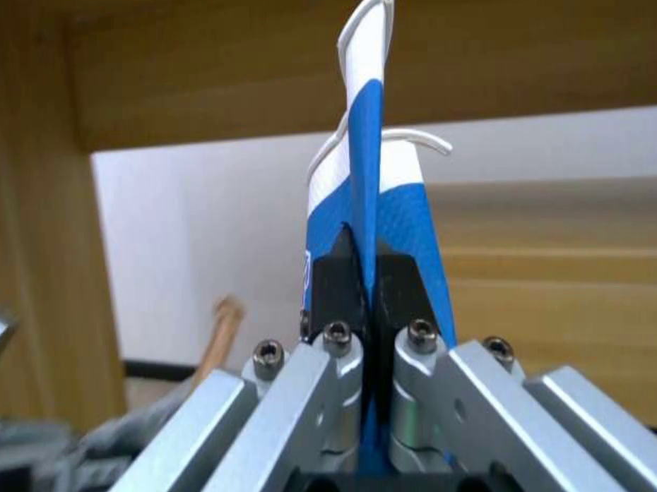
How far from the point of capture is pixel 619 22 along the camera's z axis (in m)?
0.46

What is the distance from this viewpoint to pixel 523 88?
48.8cm

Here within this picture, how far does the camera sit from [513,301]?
0.747 ft

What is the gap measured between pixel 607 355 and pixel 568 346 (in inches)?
0.89

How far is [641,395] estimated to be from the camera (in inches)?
8.54

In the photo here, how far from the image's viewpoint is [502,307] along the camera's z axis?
9.02 inches

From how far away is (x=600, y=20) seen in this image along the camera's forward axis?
459 millimetres

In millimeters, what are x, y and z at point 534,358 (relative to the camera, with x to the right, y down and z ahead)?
(139, 57, 229)

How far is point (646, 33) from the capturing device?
0.45 metres

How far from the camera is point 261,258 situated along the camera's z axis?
882 millimetres

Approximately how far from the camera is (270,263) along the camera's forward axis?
34.63 inches

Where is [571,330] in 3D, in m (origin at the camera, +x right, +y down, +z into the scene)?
(0.159, 0.041, 0.221)

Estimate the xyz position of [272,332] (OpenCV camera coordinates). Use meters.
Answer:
(-0.150, 0.176, 0.919)
